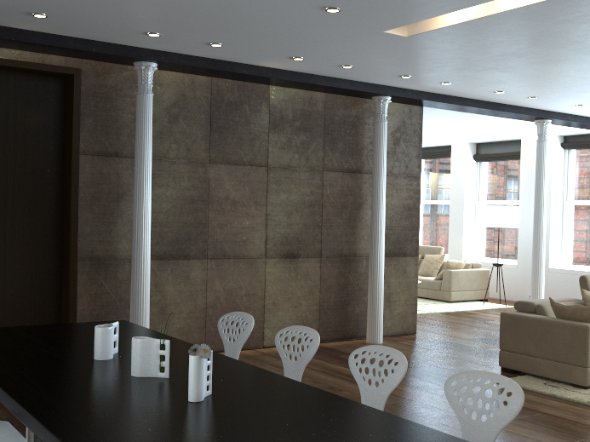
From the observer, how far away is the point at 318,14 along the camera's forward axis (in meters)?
5.67

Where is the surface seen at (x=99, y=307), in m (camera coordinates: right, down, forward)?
(-1.89, 0.83, 7.28)

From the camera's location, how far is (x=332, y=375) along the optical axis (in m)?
7.04

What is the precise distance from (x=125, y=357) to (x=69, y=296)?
3.46 meters

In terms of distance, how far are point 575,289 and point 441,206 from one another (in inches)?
150

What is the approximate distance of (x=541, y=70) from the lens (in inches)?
297

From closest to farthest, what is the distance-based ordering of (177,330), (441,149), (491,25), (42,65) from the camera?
(491,25), (42,65), (177,330), (441,149)

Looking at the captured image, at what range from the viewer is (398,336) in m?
9.40

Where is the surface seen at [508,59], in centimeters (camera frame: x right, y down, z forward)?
(200, -151, 707)

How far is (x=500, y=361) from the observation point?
7395mm

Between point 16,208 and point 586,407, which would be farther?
point 16,208

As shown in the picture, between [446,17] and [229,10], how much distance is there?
170cm

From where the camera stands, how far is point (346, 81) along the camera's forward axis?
8.34 meters

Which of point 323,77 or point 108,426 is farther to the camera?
point 323,77

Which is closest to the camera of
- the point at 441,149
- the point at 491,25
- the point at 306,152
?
the point at 491,25

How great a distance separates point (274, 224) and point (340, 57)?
2086 millimetres

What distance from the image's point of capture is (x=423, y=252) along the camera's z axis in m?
14.7

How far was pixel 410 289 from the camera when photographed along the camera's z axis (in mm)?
9530

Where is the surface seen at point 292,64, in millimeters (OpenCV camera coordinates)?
(-25, -1571, 7593)

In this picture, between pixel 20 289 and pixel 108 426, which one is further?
pixel 20 289

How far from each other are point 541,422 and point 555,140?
28.2 ft

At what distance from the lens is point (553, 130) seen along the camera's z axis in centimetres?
1256

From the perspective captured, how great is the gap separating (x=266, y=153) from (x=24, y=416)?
5682 millimetres
